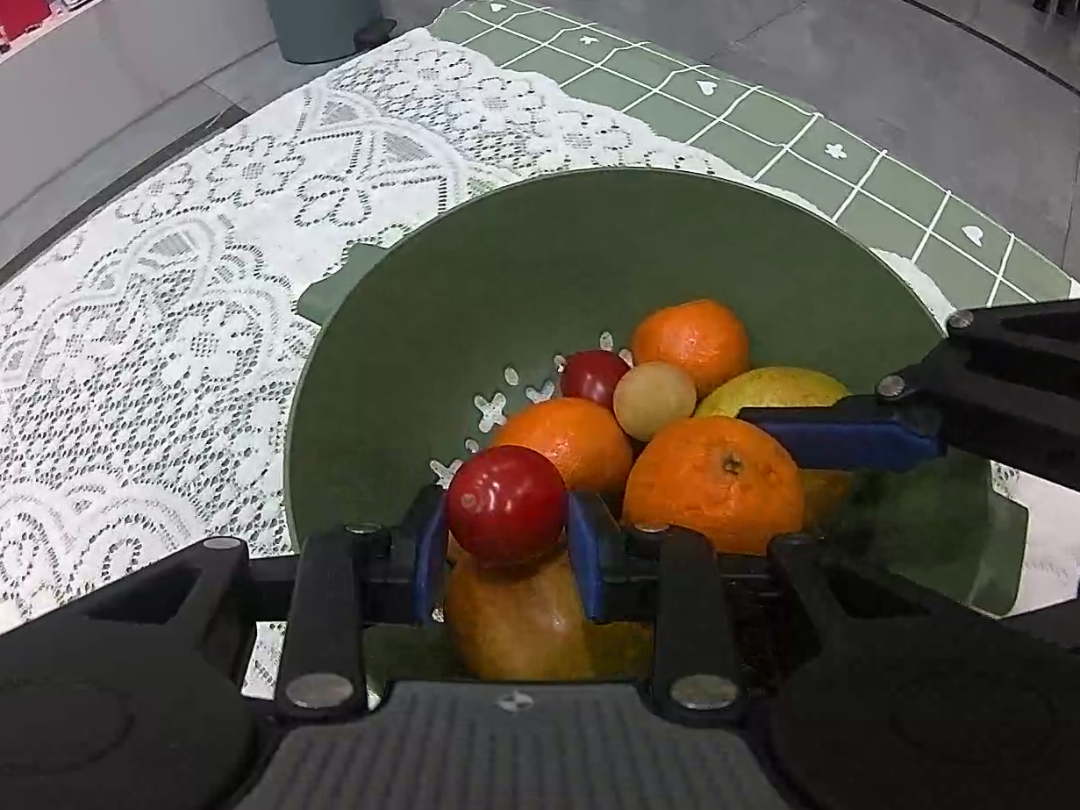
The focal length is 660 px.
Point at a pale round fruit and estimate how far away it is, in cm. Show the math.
Position in the image: (655, 401)
Edge pixels: (617, 419), (688, 375)
Size in the image = sqrt((688 - 617)^2 + (419 - 375)^2) = 84 px
Physical size: about 2.7 cm
Distance from the camera = focal length * physical size / size in the image = 660 * 2.7 / 84 = 21.2 cm
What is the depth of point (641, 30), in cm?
131.5
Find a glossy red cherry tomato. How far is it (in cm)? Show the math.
Position in the image: (505, 505)
Edge pixels: (498, 448), (516, 565)
Size in the image = sqrt((516 - 498)^2 + (565 - 448)^2) = 118 px
Physical size: about 2.8 cm
Distance from the camera = focal length * physical size / size in the image = 660 * 2.8 / 118 = 15.7 cm
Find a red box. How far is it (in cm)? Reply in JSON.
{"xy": [14, 4], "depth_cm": 93.4}
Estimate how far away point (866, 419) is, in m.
0.139
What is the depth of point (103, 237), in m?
0.351
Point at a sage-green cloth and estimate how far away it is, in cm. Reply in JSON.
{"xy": [817, 145], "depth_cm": 36.0}
